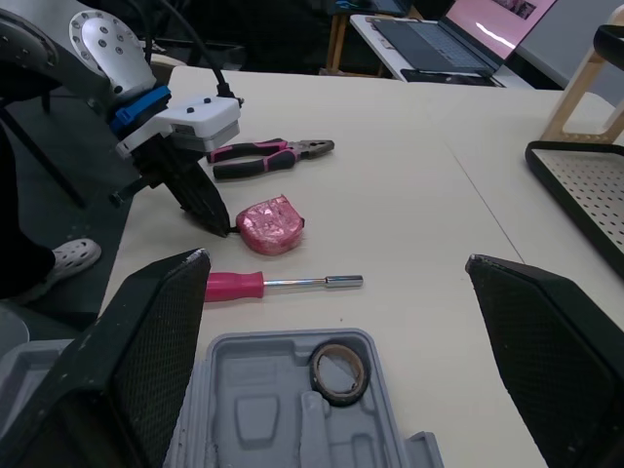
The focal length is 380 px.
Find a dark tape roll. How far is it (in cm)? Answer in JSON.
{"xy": [332, 348], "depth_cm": 27.6}
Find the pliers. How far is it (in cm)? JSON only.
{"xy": [280, 153], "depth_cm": 43.9}
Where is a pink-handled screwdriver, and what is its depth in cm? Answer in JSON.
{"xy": [226, 287], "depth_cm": 30.4}
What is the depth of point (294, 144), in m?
0.460
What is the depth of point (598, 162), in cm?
50.1
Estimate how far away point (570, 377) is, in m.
0.065
